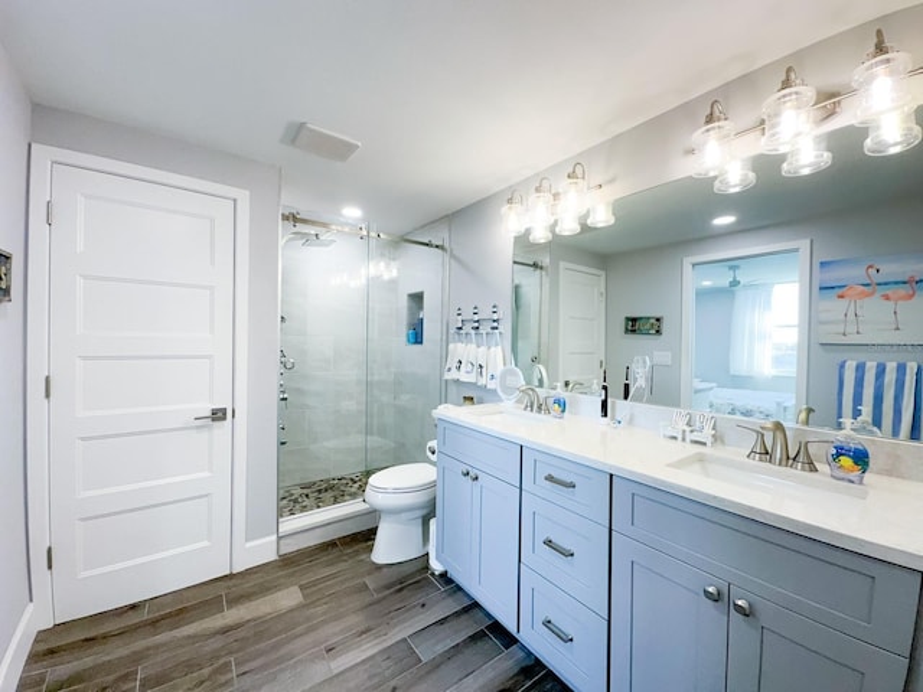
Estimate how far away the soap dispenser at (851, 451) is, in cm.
114.8
